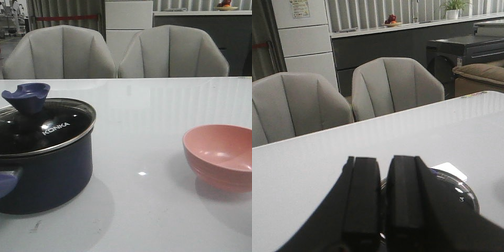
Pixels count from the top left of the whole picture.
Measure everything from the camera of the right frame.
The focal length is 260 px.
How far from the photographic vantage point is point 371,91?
127.1 centimetres

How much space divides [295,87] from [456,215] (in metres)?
1.184

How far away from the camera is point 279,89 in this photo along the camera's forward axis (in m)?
1.157

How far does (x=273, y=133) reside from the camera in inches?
44.75

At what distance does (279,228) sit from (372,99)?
83.6 centimetres

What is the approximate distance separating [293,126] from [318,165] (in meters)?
0.528

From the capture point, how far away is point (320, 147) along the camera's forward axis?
2.718 feet

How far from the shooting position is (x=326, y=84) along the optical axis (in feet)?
3.894

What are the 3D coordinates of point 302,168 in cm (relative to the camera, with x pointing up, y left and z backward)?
(-11.8, 20.9, -72.4)

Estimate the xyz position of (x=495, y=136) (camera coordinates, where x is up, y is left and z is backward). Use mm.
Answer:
(-30, -353, -773)

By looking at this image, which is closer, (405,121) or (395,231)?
(395,231)

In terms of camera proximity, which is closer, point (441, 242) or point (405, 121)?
point (441, 242)

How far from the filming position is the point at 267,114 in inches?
44.01

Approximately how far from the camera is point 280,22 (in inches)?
116.36

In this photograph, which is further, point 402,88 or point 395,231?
point 402,88

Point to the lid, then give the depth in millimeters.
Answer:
(460,189), 430 millimeters

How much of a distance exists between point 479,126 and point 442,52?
161.7 centimetres

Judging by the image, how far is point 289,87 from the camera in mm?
1171
